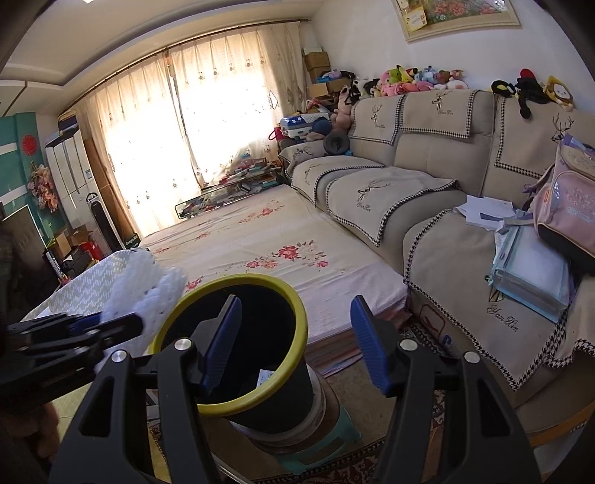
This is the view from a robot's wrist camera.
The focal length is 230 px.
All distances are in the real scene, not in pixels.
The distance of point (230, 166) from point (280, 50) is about 165 cm.
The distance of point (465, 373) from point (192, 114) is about 291 cm.
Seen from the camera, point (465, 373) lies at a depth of 5 cm.
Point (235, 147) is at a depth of 253 cm.
